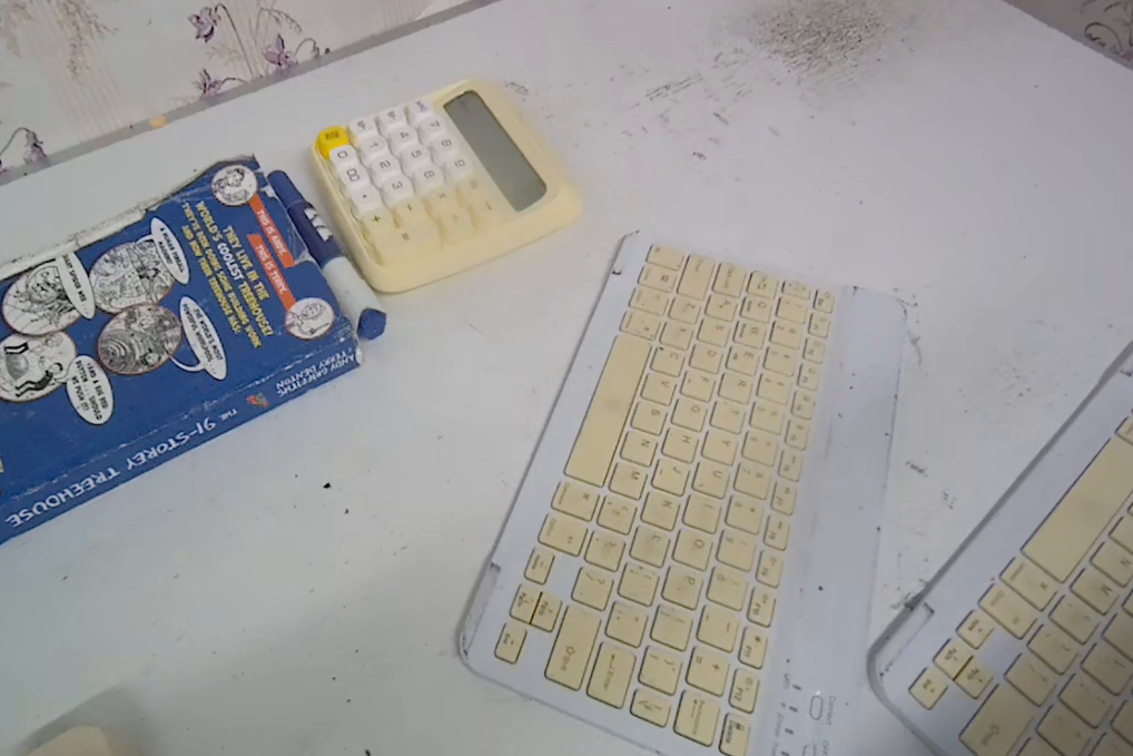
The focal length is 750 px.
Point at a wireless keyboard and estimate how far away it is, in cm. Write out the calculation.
Location: (702, 492)
Edges: (545, 430), (872, 567)
Size in pixels = sqrt((872 - 545)**2 + (567 - 430)**2) = 355 px
Actual size ~ 14.7 cm
Depth = focal length * actual size / size in pixels = 750 * 14.7 / 355 = 31.1 cm
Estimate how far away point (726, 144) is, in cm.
45.9
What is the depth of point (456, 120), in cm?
43.7
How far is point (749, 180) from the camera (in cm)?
43.9
